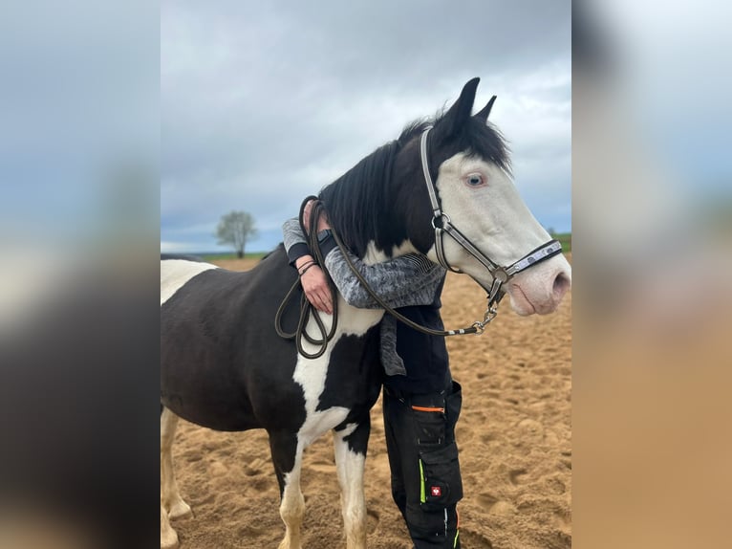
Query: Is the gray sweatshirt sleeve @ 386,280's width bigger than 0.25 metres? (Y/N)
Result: N
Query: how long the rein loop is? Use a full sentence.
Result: The estimate for the length of the rein loop is 0.47 metres.
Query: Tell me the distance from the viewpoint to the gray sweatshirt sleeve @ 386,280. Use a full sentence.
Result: By my estimate, the gray sweatshirt sleeve @ 386,280 is 1.71 metres from the camera.
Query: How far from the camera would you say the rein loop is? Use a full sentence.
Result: The camera sees the rein loop at a depth of 1.84 metres.
